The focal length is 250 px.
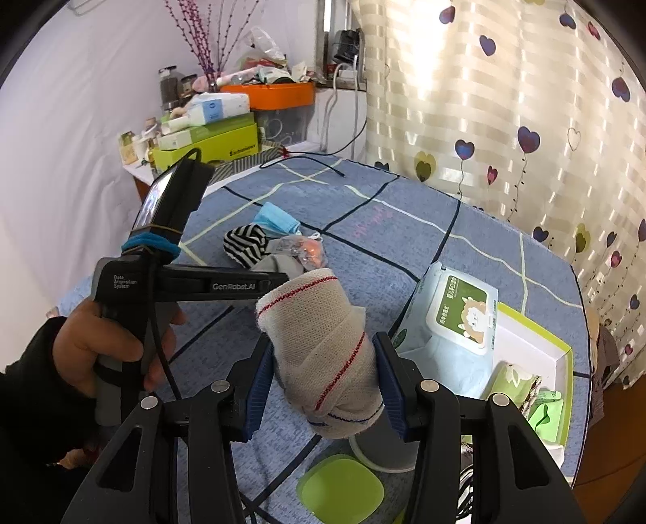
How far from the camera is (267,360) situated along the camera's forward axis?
9.6 centimetres

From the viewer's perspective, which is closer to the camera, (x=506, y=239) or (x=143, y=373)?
(x=143, y=373)

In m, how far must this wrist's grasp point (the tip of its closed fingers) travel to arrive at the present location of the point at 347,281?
0.189

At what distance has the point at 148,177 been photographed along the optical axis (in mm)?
598

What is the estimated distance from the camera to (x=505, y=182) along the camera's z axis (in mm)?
463

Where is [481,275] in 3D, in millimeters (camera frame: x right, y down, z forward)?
(246, 2, 328)

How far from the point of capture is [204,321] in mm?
261

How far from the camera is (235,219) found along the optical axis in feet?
1.313

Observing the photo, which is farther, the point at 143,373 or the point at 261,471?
the point at 261,471

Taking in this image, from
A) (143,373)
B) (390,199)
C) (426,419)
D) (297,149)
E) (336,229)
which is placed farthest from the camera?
(297,149)

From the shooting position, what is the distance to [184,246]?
0.351 metres

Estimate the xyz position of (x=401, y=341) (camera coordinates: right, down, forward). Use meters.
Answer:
(0.074, 0.062, 0.216)

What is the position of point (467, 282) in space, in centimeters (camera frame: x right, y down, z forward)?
(15.5, 0.9, 23.3)

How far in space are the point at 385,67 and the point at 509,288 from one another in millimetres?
531

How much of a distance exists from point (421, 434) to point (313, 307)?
64mm

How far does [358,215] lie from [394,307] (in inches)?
7.67

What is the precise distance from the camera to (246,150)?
2.033 ft

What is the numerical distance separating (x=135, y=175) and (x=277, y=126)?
0.540 m

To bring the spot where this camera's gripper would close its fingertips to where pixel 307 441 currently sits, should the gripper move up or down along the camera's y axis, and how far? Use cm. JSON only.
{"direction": "down", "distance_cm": 10.9}

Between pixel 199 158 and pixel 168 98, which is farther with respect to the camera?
pixel 168 98

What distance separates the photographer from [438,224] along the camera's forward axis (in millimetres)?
415

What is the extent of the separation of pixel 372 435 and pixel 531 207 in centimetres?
62.8

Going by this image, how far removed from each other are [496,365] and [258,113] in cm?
78.2

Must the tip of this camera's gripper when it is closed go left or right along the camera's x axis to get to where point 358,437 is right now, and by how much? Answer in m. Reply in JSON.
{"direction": "right", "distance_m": 0.024}

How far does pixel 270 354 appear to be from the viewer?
101 mm

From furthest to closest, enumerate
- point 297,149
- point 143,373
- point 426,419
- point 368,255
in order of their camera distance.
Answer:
1. point 297,149
2. point 368,255
3. point 143,373
4. point 426,419

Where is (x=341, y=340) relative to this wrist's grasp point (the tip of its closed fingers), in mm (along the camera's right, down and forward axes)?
(7, -10, -31)
